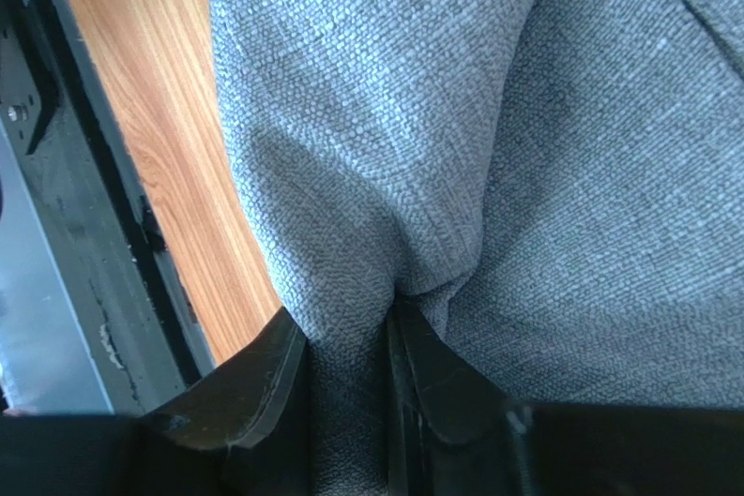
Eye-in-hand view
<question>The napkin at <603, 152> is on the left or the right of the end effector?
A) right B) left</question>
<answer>A) right</answer>
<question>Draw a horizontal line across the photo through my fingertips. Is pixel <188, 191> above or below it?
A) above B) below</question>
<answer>A) above</answer>
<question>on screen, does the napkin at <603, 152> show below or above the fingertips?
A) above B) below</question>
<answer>A) above</answer>
